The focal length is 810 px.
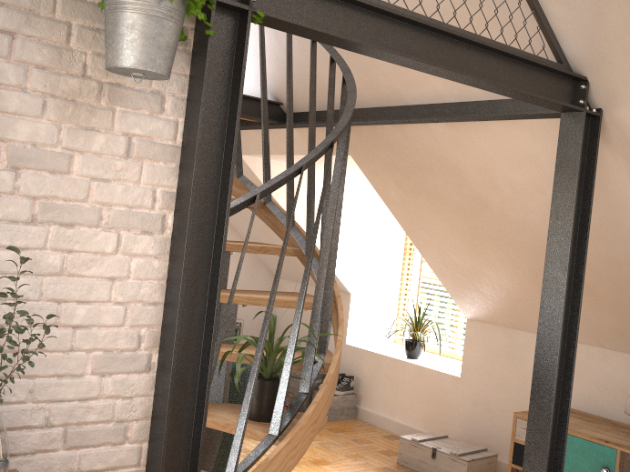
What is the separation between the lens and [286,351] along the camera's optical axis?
318 centimetres

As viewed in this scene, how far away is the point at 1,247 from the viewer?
2233 mm

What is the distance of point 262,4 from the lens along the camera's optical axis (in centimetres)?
260

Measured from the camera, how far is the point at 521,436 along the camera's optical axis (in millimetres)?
5081

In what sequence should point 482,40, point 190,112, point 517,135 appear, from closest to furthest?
point 190,112
point 482,40
point 517,135

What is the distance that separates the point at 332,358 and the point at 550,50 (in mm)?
1691

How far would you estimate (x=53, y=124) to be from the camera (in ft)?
7.49

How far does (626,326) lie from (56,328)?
3729 mm

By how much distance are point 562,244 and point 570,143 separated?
1.53 feet

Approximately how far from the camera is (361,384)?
7262 millimetres

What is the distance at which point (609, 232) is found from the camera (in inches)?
170

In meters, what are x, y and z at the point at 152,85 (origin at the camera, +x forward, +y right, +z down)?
(2.44, -0.48, -0.45)

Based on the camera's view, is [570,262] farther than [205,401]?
Yes

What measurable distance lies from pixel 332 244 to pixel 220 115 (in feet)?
3.90

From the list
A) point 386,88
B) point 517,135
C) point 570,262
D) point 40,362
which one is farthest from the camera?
point 386,88

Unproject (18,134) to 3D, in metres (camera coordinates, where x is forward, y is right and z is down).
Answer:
(2.23, -0.79, -0.28)

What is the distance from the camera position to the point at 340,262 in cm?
738

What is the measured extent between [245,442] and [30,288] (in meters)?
4.14

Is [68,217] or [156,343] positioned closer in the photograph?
[68,217]

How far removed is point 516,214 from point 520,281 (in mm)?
748

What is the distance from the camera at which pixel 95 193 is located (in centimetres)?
237

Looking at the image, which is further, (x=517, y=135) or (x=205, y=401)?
(x=517, y=135)

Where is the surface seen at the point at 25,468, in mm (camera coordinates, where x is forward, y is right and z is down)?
(2318, -802, 647)
